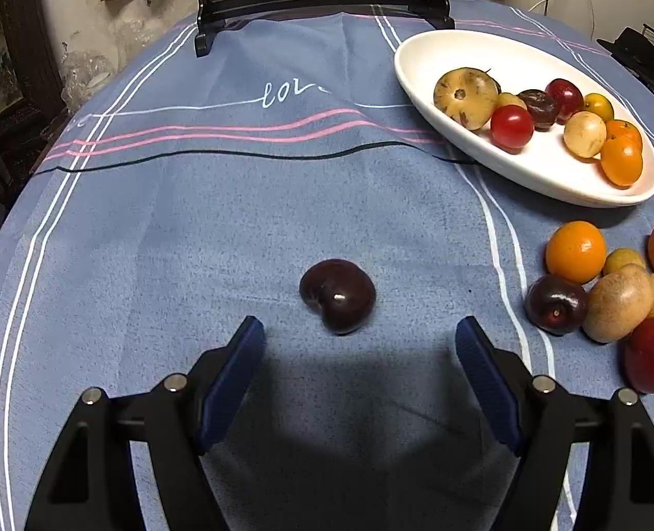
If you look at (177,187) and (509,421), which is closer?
(509,421)

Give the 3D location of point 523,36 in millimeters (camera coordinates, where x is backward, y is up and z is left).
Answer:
(-318, 346, -294)

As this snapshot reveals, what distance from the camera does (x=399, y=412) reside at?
115 millimetres

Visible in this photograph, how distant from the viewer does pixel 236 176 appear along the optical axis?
18.3 cm

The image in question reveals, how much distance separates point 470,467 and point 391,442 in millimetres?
35

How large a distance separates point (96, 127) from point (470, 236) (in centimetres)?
32.3

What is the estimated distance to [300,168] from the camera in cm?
18.6

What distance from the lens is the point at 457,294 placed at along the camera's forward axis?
0.139 meters

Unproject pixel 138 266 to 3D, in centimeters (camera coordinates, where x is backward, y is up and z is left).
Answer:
(-15.4, -0.3, 10.5)

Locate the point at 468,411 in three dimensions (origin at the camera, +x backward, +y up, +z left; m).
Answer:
(-0.112, -0.062, -0.056)

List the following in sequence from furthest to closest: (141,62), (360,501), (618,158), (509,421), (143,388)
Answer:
(141,62), (618,158), (143,388), (360,501), (509,421)

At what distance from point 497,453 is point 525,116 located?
0.649 ft

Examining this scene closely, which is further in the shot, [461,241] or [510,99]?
[510,99]

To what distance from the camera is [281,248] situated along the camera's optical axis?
6.19 inches

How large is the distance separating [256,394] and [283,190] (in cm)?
11.0

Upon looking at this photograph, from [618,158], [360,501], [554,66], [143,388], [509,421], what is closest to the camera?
[509,421]

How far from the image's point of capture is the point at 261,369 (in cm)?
12.7

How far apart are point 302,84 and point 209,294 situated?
6.80 inches

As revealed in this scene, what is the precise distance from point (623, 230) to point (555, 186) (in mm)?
91

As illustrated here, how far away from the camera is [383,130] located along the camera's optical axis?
0.184m

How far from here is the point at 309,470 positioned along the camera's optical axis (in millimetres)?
105

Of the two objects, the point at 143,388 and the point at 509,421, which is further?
the point at 143,388

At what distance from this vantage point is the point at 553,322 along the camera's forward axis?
0.117 meters
